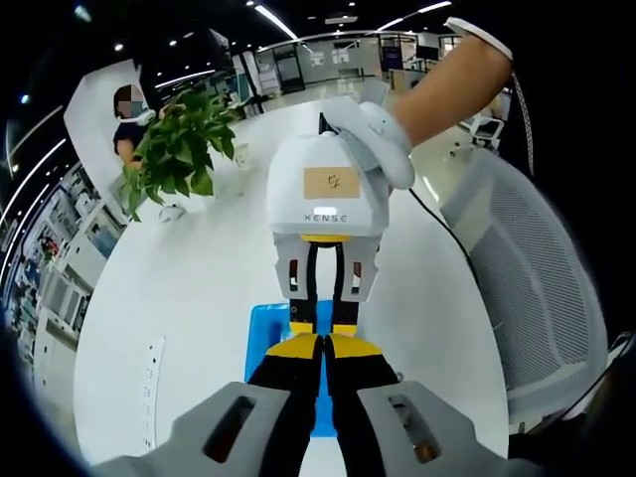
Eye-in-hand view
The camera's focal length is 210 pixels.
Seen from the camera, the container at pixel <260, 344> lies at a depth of 0.248 m.
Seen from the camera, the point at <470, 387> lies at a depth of 0.172 m.
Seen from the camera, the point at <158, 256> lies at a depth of 0.462 m.
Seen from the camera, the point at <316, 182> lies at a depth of 0.096 m.
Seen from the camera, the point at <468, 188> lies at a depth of 0.319 m.
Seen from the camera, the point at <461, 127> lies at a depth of 1.556 m.
